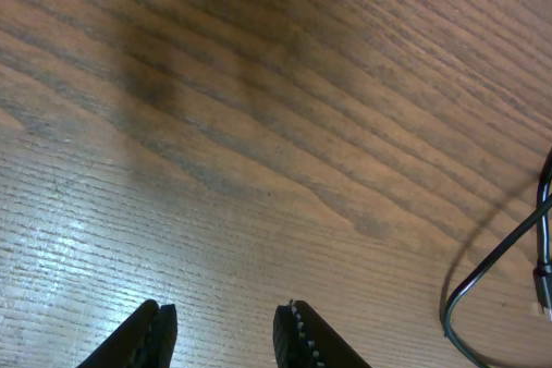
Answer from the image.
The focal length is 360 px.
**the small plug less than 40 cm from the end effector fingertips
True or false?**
True

